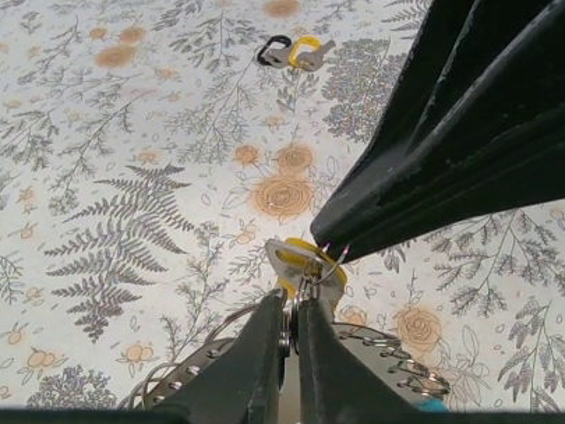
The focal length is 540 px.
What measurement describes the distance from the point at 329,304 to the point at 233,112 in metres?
0.347

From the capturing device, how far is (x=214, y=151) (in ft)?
1.442

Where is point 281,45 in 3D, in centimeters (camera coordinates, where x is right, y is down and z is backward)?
(-0.1, -16.1, -53.4)

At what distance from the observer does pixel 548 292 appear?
326 millimetres

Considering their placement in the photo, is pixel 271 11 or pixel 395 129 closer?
pixel 395 129

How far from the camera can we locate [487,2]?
0.119 metres

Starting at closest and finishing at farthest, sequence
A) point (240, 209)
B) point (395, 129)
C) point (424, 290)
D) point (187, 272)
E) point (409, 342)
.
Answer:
point (395, 129), point (409, 342), point (424, 290), point (187, 272), point (240, 209)

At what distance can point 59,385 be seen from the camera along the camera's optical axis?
31.1cm

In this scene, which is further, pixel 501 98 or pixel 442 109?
pixel 442 109

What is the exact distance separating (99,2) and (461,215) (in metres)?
0.616

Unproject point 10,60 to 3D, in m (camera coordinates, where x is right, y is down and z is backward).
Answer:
(-0.271, -0.151, -0.556)

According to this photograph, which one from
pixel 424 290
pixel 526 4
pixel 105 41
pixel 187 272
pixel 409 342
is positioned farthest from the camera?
pixel 105 41

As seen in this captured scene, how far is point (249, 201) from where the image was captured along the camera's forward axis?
1.308ft

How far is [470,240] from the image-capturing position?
1.175ft

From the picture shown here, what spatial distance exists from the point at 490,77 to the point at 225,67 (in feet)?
1.464

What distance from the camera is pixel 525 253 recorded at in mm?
347

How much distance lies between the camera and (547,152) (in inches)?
3.86

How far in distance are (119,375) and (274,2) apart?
0.439 metres

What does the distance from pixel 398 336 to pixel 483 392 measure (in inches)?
2.18

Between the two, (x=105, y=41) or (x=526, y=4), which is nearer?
(x=526, y=4)

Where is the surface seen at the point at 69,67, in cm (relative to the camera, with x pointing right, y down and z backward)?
(-20.7, -14.0, -54.0)

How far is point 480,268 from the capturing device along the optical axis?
342 millimetres

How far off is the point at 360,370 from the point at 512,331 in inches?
9.94
